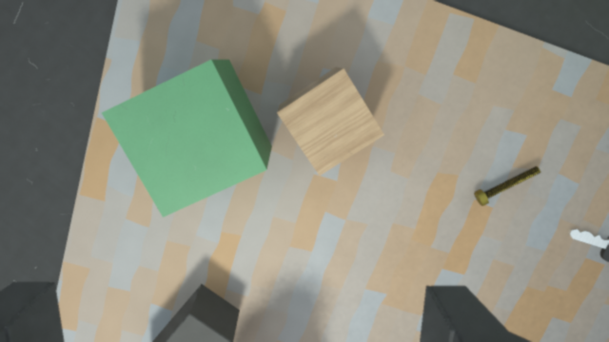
**From the viewpoint of this shot, is the cube at (329, 120) under 40cm away? True or false?**
True.

**Can you tell how far the key at (592, 240) is from the camera in cm? Answer in a sentence.**
I'd estimate 25.6cm.

**For this image, determine the depth of the bolt at (504, 185). (in cm) Tell me briefly.**
Roughly 24.2cm.

**I'm wondering how far the cube at (329, 120) is from the bolt at (504, 185). (in cm) Answer in a sentence.**
My estimate is 11.5cm.

**camera to pixel (182, 98) distance pls
(in cm) Tell me briefly.**
Depth: 17.9cm.

**Depth check: which is nearer the camera, the block at (191, 136) or pixel (500, 199)? Answer in a sentence.**
The block at (191, 136) is the nearer one.

**Camera distance of pixel (559, 145) in cm? Tell me briefly.**
Somewhere near 24.3cm.

**Where along the depth axis is pixel (161, 268), counting from the camera in cm? Tell me briefly.**
Looks like 25.6cm.

